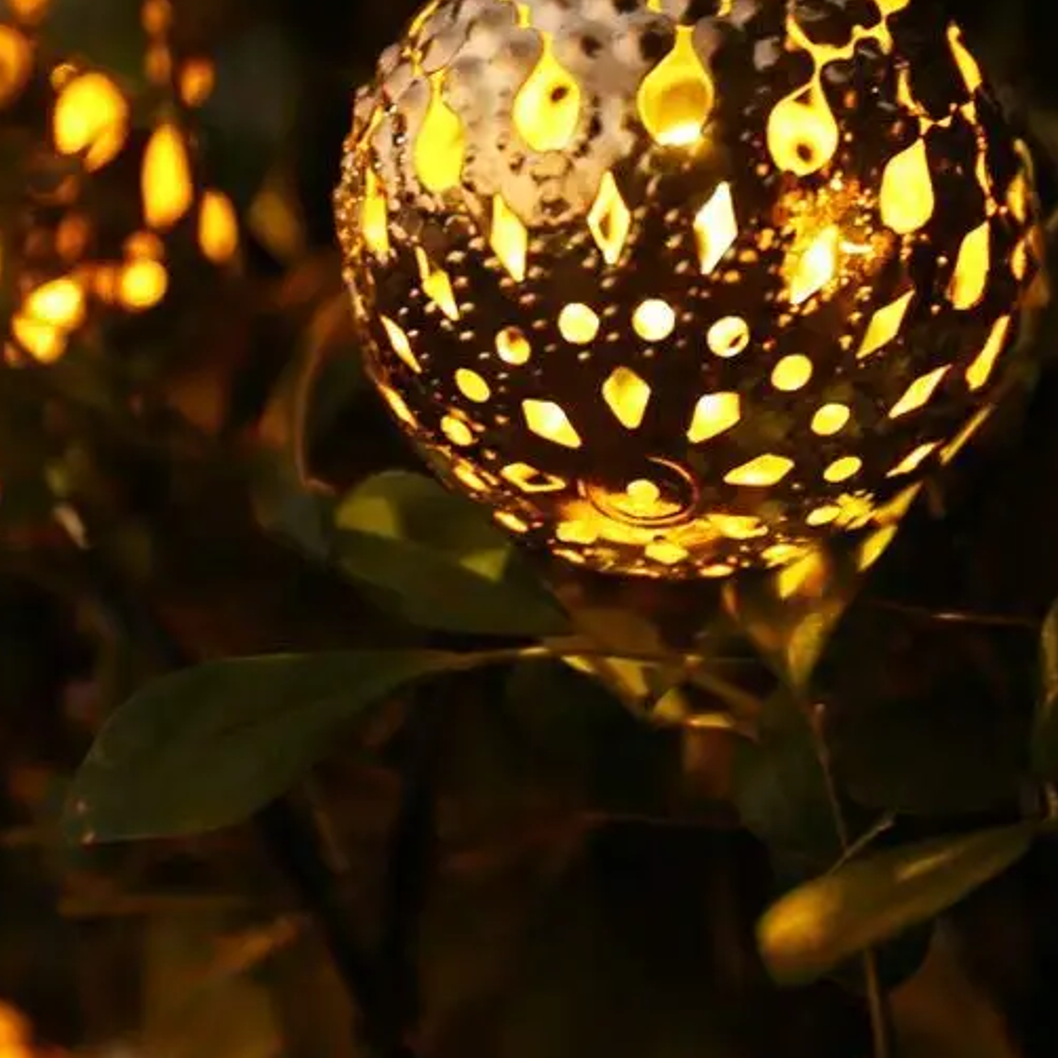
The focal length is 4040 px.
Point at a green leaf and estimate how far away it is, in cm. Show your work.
Position in the image: (226, 738)
Opposite edges: (66, 810), (471, 658)
Span in pixels = √((471 - 66)² + (810 - 658)²) = 433 px
Real span ≈ 2.5 cm
Distance from the camera = focal length · real span / span in pixels = 4040 · 2.5 / 433 = 23.3 cm
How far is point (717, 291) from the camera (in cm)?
21.3
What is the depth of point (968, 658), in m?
0.26
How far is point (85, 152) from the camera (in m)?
0.27
